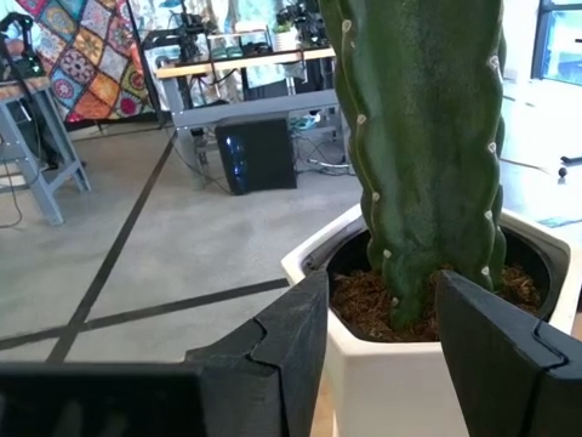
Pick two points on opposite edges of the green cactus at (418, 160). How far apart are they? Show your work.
Actual size ≈ 5.2 cm
Opposite edges: (354, 164), (498, 156)
Size in pixels = √((498 - 354)² + (164 - 156)²) = 144 px
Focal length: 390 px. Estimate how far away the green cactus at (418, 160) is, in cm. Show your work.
Depth = focal length × actual size / size in pixels = 390 × 5.2 / 144 = 14.1 cm
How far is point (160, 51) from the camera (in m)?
2.651
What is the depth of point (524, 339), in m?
0.067
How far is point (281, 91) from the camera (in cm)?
293.9
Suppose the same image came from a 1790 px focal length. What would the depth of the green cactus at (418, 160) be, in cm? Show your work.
Depth = focal length × actual size / size in pixels = 1790 × 5.2 / 144 = 64.6 cm
